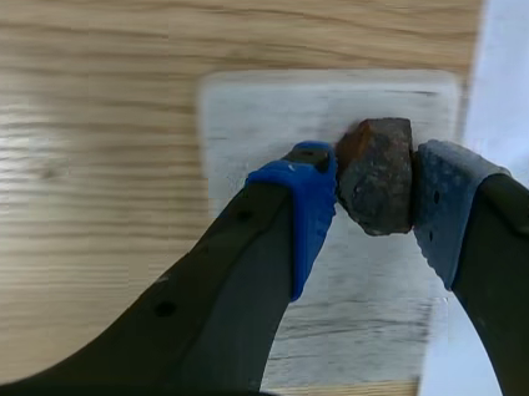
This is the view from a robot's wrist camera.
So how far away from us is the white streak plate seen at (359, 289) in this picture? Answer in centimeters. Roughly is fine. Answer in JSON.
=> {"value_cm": 14}
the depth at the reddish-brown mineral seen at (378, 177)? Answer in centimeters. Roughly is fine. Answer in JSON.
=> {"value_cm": 13}
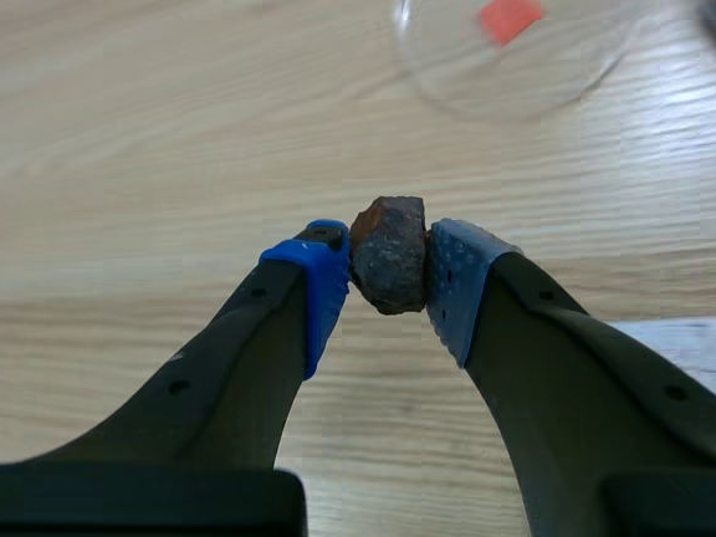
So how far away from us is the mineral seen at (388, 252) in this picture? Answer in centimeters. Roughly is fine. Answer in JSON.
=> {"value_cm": 13}
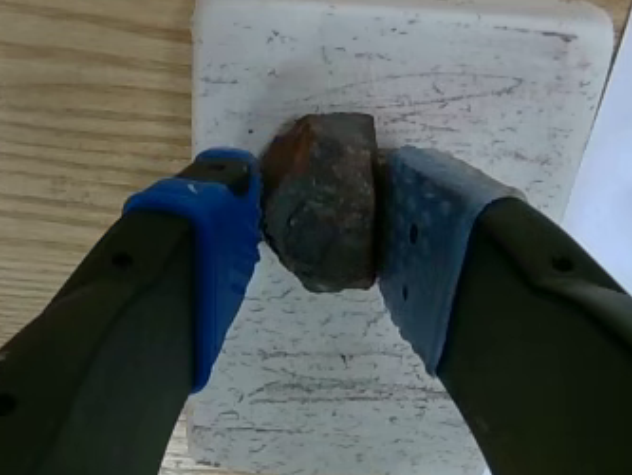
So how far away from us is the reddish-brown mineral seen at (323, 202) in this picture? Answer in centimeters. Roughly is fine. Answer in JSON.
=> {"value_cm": 13}
